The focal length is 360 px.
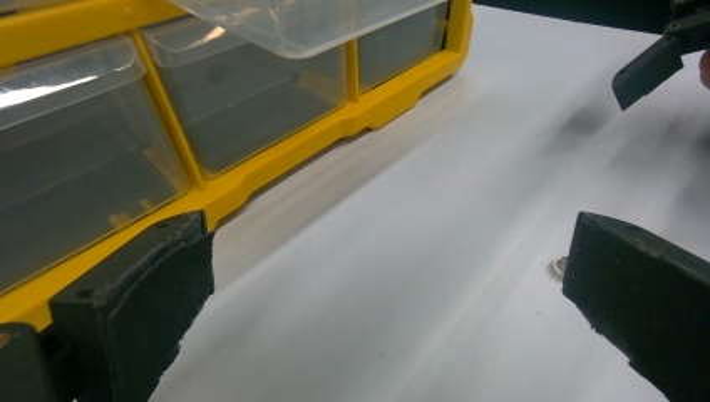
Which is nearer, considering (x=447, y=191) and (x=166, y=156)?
(x=166, y=156)

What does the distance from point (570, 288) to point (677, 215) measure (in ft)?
0.573

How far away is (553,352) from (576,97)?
230 mm

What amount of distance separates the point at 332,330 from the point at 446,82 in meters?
0.248

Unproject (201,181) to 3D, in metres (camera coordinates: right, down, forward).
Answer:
(-0.081, -0.010, 0.191)

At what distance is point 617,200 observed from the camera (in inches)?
8.45

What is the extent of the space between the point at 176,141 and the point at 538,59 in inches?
13.21

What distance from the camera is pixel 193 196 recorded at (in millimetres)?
192

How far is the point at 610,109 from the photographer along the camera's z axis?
28.4 centimetres

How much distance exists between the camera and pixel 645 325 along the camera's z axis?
0.070m

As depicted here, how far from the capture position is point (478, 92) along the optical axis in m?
0.312

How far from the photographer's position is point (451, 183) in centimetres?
23.2

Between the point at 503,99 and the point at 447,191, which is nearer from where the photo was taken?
the point at 447,191

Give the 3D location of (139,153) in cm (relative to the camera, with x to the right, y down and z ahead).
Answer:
(-9.9, -2.2, 16.6)

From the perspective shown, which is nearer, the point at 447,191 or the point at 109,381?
the point at 109,381

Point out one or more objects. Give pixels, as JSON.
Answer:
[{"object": "stick", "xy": [558, 267]}]

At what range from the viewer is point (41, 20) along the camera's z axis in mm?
118

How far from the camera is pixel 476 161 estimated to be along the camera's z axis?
247mm
